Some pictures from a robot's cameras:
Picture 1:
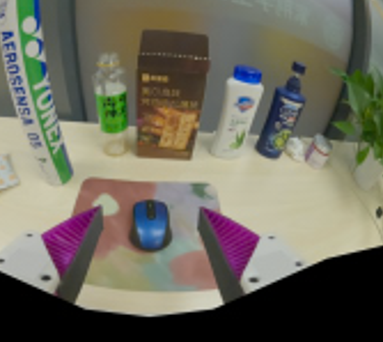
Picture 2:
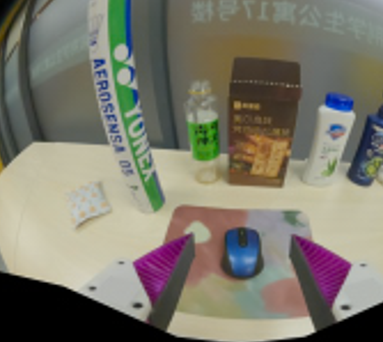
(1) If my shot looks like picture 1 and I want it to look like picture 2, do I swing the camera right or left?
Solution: left
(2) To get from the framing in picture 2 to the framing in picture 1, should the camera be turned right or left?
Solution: right
